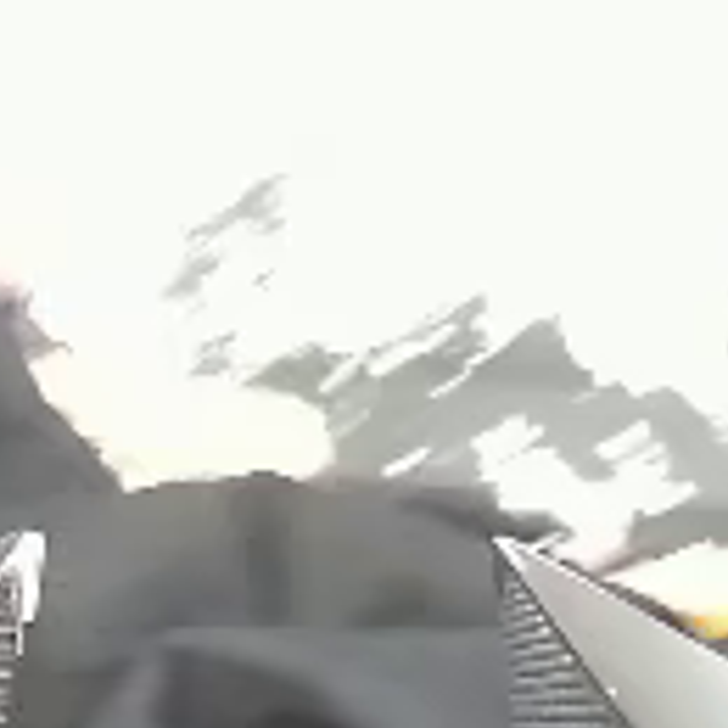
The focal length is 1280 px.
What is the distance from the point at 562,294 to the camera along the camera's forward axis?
33.3 centimetres

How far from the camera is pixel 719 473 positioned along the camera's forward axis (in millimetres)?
308

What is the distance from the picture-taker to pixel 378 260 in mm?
354

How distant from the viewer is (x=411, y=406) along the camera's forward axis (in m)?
0.338

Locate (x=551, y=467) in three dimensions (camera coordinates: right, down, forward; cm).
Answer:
(4.6, 2.6, 32.0)

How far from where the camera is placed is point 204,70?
1.265 feet

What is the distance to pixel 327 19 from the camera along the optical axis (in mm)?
373

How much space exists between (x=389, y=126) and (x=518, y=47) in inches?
1.57

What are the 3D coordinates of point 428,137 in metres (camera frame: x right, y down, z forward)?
(0.017, -0.062, 0.356)

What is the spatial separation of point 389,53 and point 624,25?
64 millimetres

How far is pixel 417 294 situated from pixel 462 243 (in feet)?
0.058

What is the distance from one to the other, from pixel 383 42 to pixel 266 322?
0.085 metres

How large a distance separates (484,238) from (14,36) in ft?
0.575

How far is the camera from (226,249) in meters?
0.371

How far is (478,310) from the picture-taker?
1.115 feet

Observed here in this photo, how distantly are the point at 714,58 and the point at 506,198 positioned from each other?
0.196 feet

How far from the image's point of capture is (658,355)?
32.0 centimetres

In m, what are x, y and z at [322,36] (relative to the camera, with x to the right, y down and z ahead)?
(-0.012, -0.094, 0.373)
